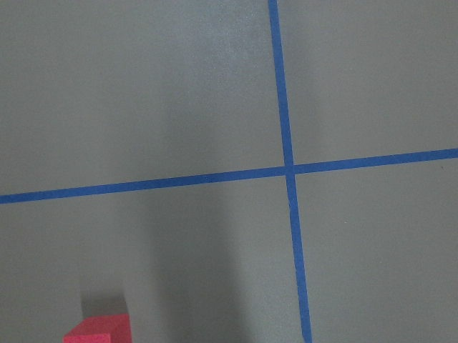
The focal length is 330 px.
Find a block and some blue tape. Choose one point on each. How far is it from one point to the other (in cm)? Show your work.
Block: at (102, 329), depth ≈ 33.9 cm
Blue tape: at (287, 142), depth ≈ 36.8 cm
Gap in the image plane ≈ 27.5 cm
Depth gap = 36.8 - 33.9 = 2.9 cm
Distance = √(gap in the image plane² + depth gap²) = √(27.5² + 2.9²) = 27.7 cm
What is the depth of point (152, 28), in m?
0.381
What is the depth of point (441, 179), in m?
0.356
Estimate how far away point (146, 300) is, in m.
0.376
